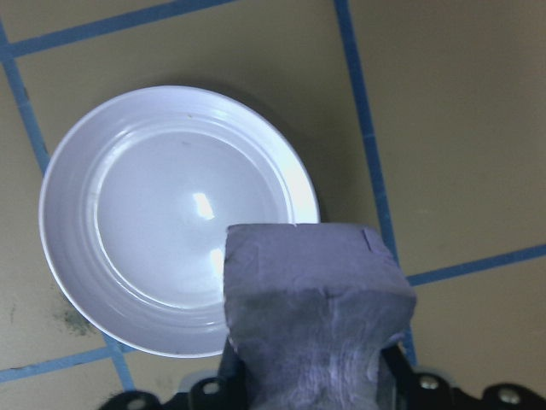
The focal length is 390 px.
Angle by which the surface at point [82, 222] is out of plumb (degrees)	65 degrees
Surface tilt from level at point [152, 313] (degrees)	23 degrees
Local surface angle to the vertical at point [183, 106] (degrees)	54 degrees
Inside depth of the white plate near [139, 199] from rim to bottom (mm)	21 millimeters
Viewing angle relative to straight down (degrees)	12 degrees
